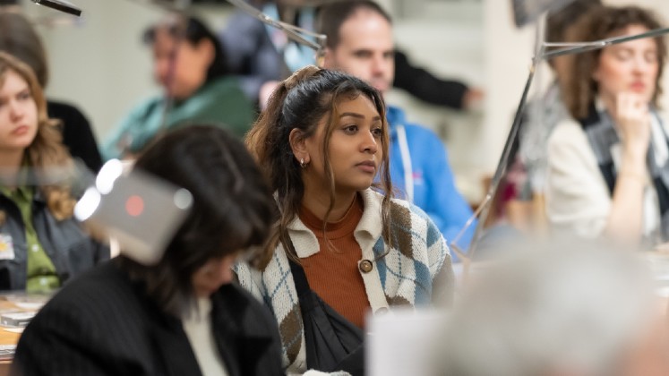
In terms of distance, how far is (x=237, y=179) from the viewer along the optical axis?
261cm

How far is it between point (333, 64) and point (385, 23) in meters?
0.34

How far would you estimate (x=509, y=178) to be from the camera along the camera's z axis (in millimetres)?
8053

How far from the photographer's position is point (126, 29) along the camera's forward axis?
481 inches

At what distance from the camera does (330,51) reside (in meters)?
6.40

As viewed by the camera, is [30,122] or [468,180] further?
[468,180]

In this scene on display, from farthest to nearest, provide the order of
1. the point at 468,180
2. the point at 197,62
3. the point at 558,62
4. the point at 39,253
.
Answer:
the point at 468,180 > the point at 197,62 > the point at 558,62 > the point at 39,253

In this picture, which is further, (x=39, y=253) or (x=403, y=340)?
(x=39, y=253)

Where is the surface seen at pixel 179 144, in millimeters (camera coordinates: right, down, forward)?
(-197, -55, 2630)

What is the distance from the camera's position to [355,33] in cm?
635

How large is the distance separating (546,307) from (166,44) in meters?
8.31

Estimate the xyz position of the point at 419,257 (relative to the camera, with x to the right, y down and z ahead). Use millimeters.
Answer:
(161, 131, 3913)

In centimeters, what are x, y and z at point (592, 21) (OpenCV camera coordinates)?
(85, -55, 680)

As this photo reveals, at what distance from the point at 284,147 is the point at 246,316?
1.16m

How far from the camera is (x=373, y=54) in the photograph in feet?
20.8

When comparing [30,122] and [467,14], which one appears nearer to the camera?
[30,122]

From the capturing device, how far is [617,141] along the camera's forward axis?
671 centimetres

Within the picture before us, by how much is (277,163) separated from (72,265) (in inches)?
67.4

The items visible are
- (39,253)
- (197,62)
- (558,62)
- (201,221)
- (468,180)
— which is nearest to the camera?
(201,221)

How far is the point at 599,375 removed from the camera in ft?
4.72

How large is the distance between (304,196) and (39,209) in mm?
1817

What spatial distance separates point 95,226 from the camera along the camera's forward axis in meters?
2.27
